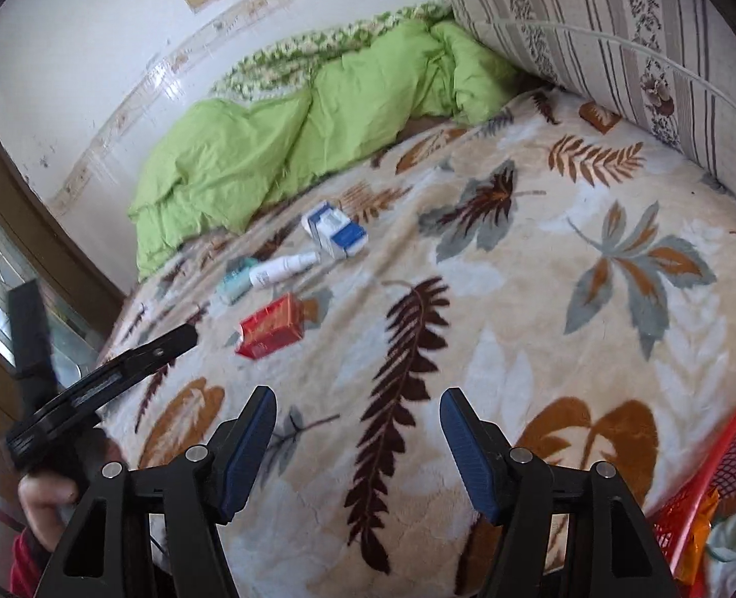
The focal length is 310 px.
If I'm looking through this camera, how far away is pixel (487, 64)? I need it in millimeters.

roughly 442 mm

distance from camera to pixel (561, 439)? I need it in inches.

roughly 5.4 in

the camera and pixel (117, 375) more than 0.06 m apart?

yes

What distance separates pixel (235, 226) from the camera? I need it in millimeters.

roughly 602 mm

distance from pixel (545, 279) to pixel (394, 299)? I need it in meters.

roughly 0.133 m

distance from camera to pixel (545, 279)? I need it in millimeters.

roughly 214 mm

